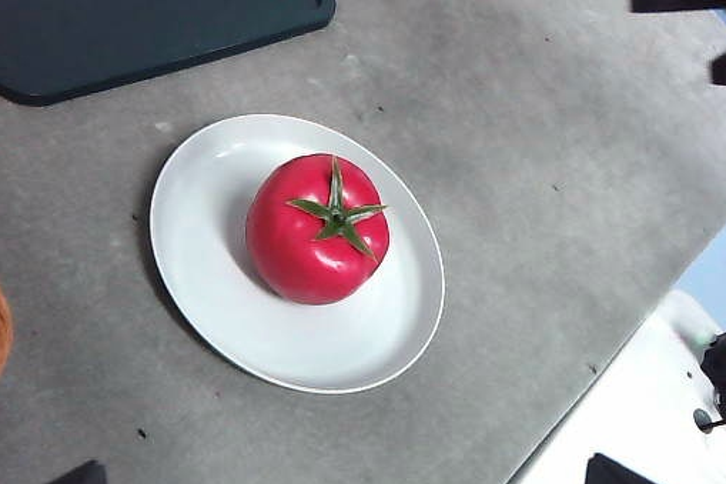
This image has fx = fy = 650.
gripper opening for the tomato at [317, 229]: 8.4 cm.
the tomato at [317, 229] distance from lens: 34.1 cm.
